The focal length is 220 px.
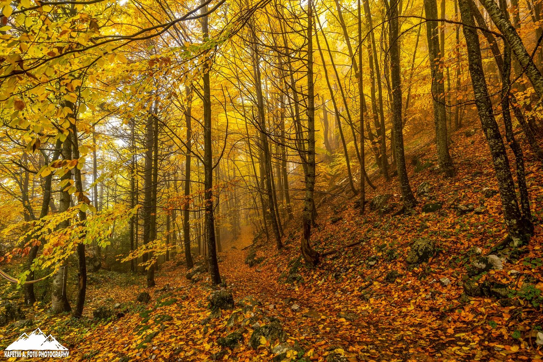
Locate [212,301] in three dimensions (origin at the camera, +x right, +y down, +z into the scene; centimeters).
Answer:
(-142, 290, 539)

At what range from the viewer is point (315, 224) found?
11.4m

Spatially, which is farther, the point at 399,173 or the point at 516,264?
the point at 399,173

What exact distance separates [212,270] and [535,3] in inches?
533

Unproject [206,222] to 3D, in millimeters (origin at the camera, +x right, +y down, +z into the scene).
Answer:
(-2008, 1282, 6980)

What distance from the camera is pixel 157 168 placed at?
10.7 m

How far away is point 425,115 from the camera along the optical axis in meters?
17.6

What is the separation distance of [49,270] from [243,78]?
14.0m

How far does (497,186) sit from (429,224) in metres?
2.04

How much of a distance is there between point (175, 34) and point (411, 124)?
1764cm

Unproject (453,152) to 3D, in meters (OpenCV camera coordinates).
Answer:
(7.69, -1.19, 9.52)

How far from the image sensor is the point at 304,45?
19.0 ft

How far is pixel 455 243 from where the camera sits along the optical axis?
509 cm

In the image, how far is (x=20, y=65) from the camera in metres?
1.75

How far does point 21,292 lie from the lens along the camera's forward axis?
995 cm

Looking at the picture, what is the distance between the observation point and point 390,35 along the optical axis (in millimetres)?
7562

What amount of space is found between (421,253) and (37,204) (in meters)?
21.2

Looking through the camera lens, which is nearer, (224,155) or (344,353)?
(344,353)

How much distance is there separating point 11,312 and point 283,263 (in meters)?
9.70

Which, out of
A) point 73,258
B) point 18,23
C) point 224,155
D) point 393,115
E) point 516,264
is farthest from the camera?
point 224,155

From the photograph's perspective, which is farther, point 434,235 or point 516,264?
point 434,235

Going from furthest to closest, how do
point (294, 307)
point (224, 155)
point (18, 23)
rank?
point (224, 155) → point (294, 307) → point (18, 23)

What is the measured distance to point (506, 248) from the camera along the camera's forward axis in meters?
4.25
